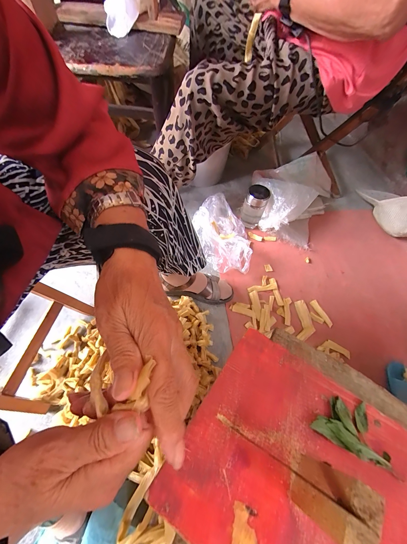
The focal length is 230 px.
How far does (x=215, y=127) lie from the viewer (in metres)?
0.591

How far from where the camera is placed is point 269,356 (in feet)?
0.777

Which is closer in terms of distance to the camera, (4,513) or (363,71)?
(4,513)

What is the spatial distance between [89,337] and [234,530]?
0.557m

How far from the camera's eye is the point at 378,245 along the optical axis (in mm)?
877

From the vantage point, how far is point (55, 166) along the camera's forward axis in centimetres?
24.9

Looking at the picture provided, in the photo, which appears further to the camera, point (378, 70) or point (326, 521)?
point (378, 70)

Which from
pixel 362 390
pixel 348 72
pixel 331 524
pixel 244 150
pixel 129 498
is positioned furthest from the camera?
pixel 244 150

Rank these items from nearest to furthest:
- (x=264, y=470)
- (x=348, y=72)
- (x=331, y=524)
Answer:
(x=331, y=524) → (x=264, y=470) → (x=348, y=72)

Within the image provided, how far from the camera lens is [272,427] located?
0.207m

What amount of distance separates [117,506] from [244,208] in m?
0.849

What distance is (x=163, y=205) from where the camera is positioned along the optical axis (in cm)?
35.6

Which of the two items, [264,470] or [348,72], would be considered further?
[348,72]

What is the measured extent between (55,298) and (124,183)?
1.651ft

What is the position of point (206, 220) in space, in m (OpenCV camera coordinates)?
(0.011, -0.170, 0.772)

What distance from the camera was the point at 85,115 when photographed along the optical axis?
233mm

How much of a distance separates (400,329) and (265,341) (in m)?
0.756

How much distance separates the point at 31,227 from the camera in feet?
0.984

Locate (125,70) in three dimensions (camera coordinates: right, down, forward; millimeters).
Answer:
(-176, -455, 524)

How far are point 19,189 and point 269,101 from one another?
52.5cm

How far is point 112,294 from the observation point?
0.578 feet

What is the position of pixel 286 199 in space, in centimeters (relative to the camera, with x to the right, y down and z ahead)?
(26.5, -23.3, 74.6)

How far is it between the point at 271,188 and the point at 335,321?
466 millimetres
